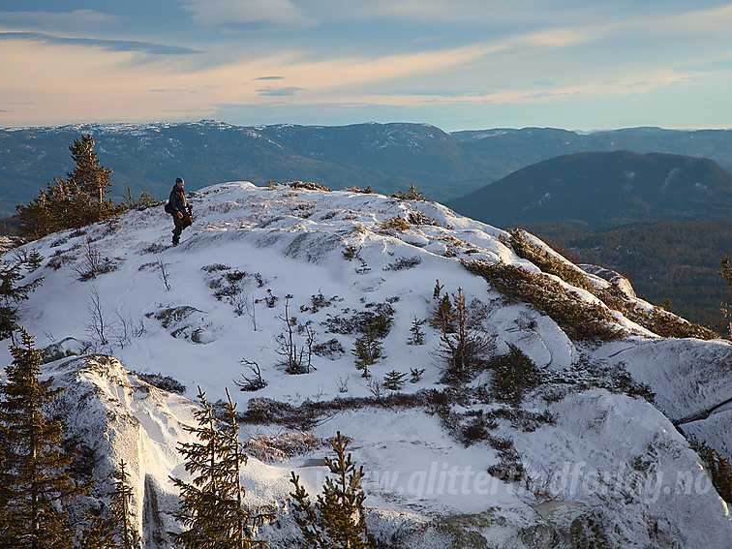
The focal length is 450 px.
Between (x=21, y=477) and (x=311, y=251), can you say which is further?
(x=311, y=251)

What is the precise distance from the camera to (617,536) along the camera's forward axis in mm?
10259

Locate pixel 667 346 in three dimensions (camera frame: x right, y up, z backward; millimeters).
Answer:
(10141, -2405, -14879)

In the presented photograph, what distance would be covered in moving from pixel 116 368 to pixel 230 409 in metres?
6.05

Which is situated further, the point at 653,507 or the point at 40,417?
the point at 653,507

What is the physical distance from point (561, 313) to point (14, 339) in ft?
69.4

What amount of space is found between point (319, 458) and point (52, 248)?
25.8 metres

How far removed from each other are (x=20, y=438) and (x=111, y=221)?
104 ft

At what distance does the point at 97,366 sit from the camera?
34.2ft

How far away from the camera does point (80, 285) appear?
2136 cm

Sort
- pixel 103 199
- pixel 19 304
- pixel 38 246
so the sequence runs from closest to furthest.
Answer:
pixel 19 304, pixel 38 246, pixel 103 199

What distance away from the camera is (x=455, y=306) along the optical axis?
19090 millimetres

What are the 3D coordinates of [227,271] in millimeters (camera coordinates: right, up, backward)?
(-6737, 145, -21813)

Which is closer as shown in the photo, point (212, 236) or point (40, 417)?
point (40, 417)

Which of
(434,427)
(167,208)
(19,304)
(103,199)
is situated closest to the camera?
(434,427)

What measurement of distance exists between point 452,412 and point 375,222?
18.0m

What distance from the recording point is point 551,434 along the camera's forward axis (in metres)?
13.1

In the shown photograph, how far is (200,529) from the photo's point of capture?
716 centimetres

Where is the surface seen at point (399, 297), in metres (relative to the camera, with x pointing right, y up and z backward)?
(1.50, -1.03, -19.92)

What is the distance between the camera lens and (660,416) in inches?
485

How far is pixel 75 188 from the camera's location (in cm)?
5253

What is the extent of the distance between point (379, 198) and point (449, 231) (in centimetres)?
1055

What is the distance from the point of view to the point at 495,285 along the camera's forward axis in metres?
19.5
